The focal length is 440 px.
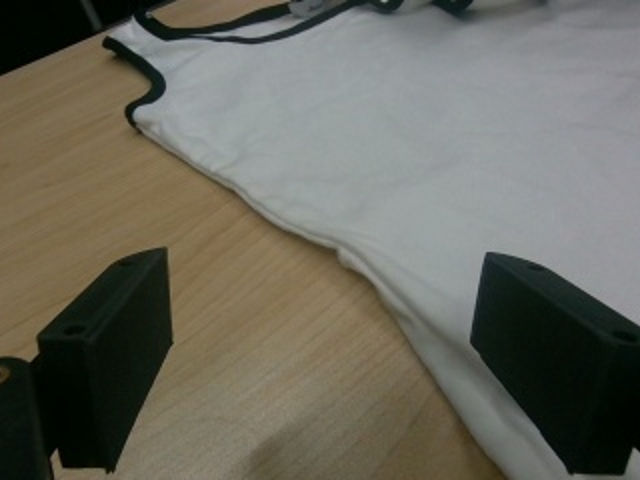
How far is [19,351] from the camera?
0.498 ft

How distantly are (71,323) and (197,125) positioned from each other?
0.197 m

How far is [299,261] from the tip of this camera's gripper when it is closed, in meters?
0.049

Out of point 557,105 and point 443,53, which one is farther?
point 443,53

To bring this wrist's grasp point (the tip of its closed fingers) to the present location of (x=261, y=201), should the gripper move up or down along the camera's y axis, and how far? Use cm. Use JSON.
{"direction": "up", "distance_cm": 2.4}

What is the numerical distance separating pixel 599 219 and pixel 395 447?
0.334ft

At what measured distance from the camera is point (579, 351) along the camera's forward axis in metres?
0.070

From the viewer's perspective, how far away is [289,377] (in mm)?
131

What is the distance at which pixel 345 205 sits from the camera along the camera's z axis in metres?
0.174

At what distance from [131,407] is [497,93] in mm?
206

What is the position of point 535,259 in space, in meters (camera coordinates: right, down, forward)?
(0.068, 0.006, 0.144)

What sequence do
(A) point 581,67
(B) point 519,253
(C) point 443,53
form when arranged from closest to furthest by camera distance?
1. (B) point 519,253
2. (A) point 581,67
3. (C) point 443,53

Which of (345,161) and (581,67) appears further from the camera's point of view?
(581,67)

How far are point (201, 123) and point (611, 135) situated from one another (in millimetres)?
194

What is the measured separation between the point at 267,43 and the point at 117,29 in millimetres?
148

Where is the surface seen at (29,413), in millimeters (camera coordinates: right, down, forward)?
(-37, 22, 51)

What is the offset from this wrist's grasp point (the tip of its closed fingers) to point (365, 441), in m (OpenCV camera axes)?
(0.013, 0.045, 0.001)

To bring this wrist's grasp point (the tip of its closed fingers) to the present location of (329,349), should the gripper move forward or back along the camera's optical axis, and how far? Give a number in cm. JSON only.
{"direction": "forward", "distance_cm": 2.1}

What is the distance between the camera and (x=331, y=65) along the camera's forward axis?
26.5 centimetres

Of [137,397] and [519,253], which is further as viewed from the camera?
[519,253]

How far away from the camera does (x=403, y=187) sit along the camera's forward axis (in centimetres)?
17.7

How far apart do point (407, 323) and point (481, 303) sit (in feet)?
0.141

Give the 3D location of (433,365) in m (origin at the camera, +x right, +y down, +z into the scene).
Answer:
(0.032, 0.035, 0.126)

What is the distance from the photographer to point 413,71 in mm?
241

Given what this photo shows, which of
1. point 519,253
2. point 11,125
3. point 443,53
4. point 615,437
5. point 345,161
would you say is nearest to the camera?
point 615,437

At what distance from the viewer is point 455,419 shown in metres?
0.116

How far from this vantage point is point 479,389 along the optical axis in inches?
4.71
